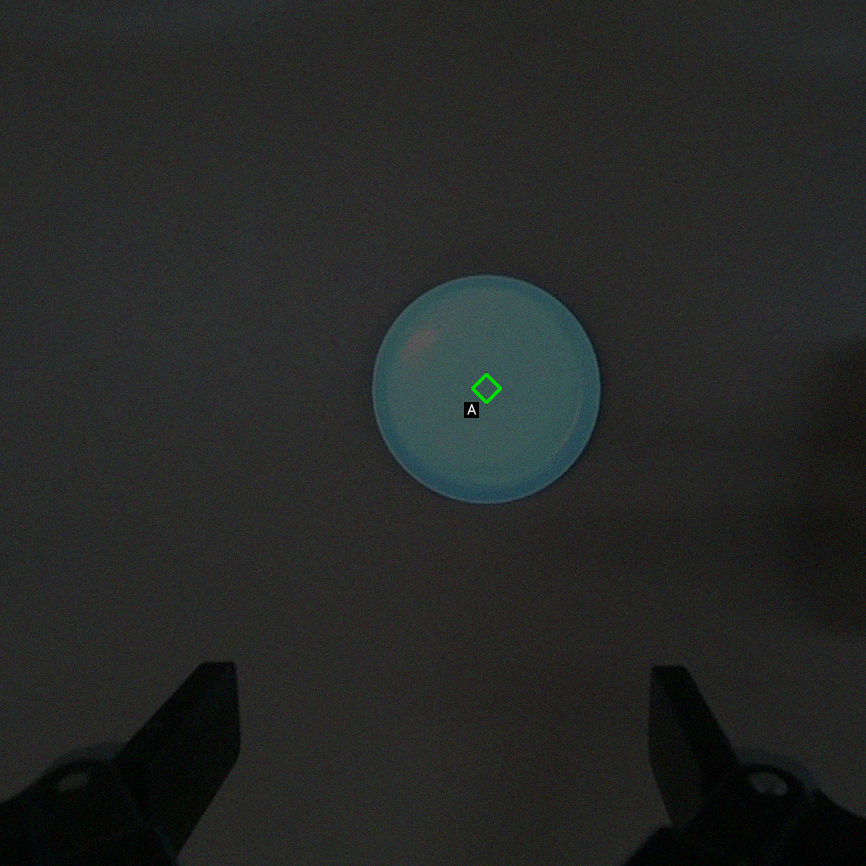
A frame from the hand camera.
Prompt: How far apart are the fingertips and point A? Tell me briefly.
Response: It's 43.4 centimeters.

